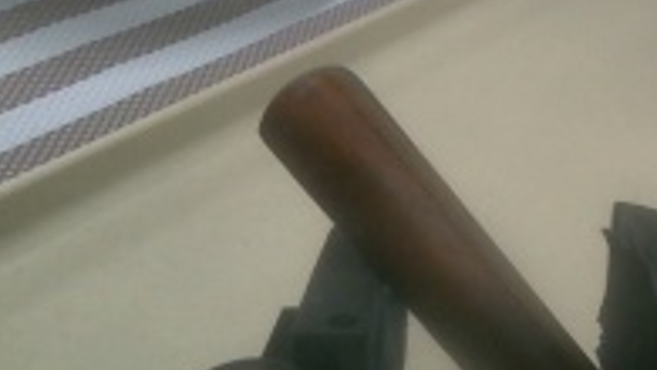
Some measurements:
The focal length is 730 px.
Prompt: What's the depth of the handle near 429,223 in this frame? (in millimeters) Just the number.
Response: 81

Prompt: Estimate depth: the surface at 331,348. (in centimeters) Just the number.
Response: 7.3

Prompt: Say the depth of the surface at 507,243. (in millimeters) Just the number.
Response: 179

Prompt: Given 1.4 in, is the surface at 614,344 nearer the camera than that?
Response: Nope.

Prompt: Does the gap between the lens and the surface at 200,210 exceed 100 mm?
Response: Yep.

